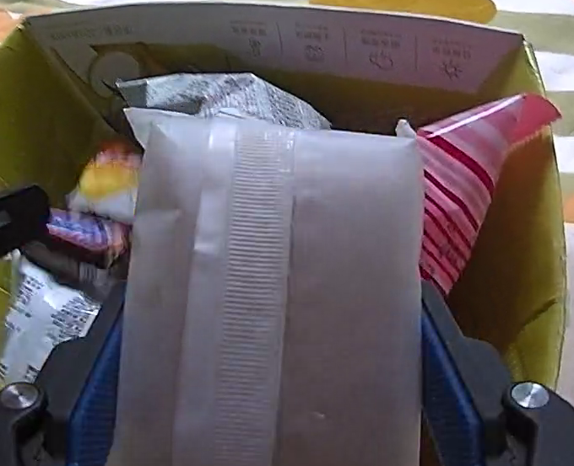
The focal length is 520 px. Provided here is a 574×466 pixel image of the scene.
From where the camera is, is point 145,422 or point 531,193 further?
point 531,193

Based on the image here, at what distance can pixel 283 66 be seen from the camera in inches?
10.21

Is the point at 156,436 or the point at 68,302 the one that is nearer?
the point at 156,436

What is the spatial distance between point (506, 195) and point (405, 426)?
0.123 meters

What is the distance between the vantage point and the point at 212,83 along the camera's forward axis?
0.241 meters

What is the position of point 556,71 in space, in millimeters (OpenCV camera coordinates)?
(335, -188, 553)

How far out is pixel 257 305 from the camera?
10.0 cm

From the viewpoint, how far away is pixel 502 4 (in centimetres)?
61.4

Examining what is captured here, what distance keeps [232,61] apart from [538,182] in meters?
0.172

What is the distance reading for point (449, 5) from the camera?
62.9 centimetres

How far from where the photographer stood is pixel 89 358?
3.58 inches

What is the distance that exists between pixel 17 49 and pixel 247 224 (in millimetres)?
269

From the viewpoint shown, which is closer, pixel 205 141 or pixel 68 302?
pixel 205 141

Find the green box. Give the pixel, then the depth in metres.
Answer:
(538, 263), 0.165 metres

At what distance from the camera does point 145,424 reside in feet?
0.316

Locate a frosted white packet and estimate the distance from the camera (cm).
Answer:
(268, 313), 10.0 cm

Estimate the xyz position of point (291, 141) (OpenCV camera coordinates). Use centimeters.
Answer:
(0.1, -2.0, 11.3)

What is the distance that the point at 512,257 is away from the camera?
181mm
